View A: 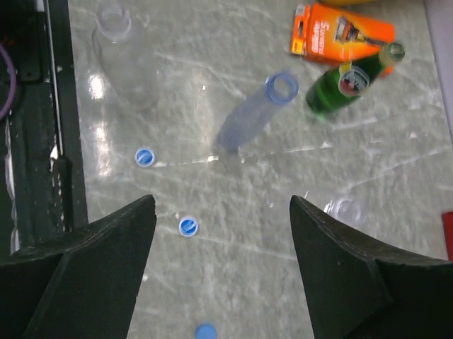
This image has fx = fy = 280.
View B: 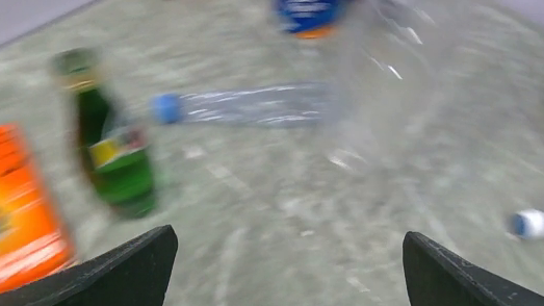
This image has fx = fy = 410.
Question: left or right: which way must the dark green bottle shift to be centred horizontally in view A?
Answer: Left

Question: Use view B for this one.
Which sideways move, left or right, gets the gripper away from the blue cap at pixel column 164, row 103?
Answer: Right

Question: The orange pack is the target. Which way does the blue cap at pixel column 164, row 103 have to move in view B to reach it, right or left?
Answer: Left

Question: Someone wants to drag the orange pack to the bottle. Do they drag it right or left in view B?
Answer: Right

